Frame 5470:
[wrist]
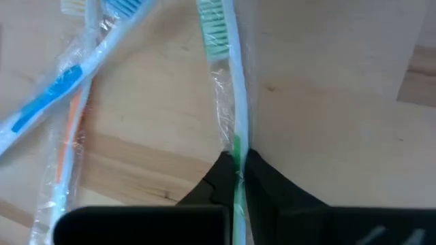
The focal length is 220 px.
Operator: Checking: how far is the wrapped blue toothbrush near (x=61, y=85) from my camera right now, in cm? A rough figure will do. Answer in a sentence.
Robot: The wrapped blue toothbrush near (x=61, y=85) has a depth from the camera of 11 centimetres.
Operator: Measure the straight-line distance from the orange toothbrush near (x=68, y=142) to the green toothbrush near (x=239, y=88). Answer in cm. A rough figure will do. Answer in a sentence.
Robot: Taking depth into account, the orange toothbrush near (x=68, y=142) and the green toothbrush near (x=239, y=88) are 9 centimetres apart.
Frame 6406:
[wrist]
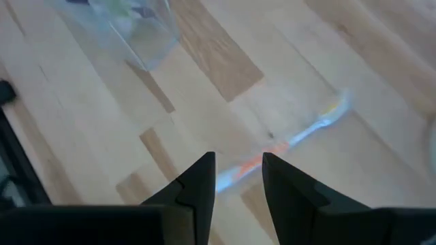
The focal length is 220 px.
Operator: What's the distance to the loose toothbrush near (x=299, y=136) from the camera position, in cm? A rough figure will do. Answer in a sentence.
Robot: Seen from the camera, the loose toothbrush near (x=299, y=136) lies at a depth of 20 centimetres.
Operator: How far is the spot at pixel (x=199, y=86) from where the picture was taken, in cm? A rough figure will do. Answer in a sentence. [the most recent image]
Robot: The z-distance from the camera to the spot at pixel (x=199, y=86) is 22 centimetres.
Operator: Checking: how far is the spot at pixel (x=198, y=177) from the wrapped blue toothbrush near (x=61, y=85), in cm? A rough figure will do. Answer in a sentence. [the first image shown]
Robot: Going straight from the spot at pixel (x=198, y=177) to the wrapped blue toothbrush near (x=61, y=85) covers 8 centimetres.
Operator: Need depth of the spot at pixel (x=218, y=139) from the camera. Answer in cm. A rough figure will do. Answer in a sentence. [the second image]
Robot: Measured from the camera, the spot at pixel (x=218, y=139) is 21 centimetres away.
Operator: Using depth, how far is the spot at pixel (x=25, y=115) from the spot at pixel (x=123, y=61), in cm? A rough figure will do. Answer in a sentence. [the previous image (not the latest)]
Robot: The distance of the spot at pixel (x=25, y=115) from the spot at pixel (x=123, y=61) is about 6 centimetres.
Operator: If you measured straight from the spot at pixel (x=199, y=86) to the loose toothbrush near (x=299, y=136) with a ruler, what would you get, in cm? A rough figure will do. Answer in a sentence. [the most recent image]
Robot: The straight-line distance between the spot at pixel (x=199, y=86) and the loose toothbrush near (x=299, y=136) is 11 centimetres.
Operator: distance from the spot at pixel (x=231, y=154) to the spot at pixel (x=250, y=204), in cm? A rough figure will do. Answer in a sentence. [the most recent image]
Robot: The spot at pixel (x=250, y=204) lies at a distance from the spot at pixel (x=231, y=154) of about 5 centimetres.
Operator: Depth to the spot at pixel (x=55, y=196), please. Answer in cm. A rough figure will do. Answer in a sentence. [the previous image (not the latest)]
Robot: The camera is separated from the spot at pixel (x=55, y=196) by 12 centimetres.
